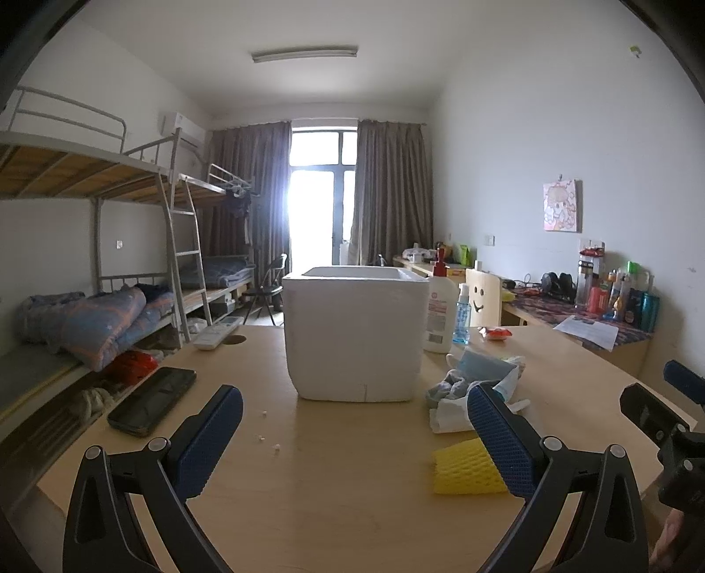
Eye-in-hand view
Question: Which way should the camera pan to bring the white remote to the middle of the frame: right or left?
Answer: left

Question: If you faced the camera, which of your ears, right or left, would be nearer to the white remote?
Answer: right

Question: If a lamp at the camera lit two equally pale objects, which would get less light, the white remote or the black phone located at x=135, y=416?
Answer: the white remote

Question: After exchanging the two side halves of this picture, would the right half contain the black phone?
Answer: yes

